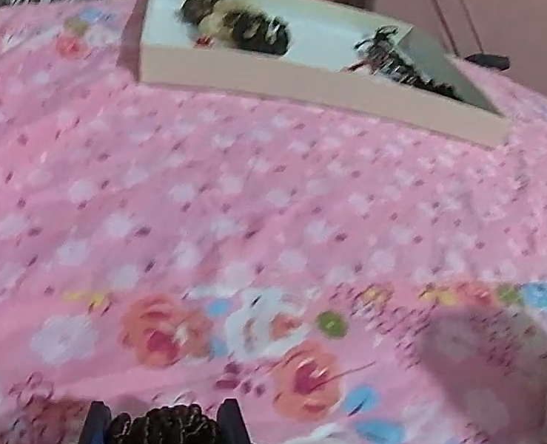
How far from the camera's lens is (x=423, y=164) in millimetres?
340

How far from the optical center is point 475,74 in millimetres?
567

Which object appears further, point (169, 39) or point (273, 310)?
point (169, 39)

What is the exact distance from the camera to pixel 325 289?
214 mm

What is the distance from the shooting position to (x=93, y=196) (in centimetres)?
22.3

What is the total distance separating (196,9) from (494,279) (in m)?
0.380

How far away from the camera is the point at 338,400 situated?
0.171m

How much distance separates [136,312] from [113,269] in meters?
0.026

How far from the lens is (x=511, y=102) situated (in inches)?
20.82

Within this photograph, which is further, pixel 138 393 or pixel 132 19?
pixel 132 19

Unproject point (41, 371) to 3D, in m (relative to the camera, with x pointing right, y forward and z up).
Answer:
(-0.084, 0.146, -0.054)

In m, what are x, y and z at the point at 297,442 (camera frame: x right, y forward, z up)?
(0.011, 0.153, -0.078)

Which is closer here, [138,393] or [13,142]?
[138,393]

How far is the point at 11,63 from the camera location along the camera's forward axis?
28.5 cm

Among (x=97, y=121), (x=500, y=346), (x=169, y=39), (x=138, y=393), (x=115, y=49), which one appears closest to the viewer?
(x=138, y=393)

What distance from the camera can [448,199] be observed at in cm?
30.9

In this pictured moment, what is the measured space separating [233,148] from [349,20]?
0.360 m

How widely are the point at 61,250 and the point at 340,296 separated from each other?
0.131 meters

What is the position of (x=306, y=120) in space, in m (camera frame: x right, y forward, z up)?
(0.027, 0.339, 0.076)

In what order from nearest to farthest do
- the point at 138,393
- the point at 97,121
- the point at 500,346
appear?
the point at 138,393, the point at 500,346, the point at 97,121

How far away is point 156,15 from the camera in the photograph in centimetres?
45.2

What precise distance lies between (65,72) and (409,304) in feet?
0.937
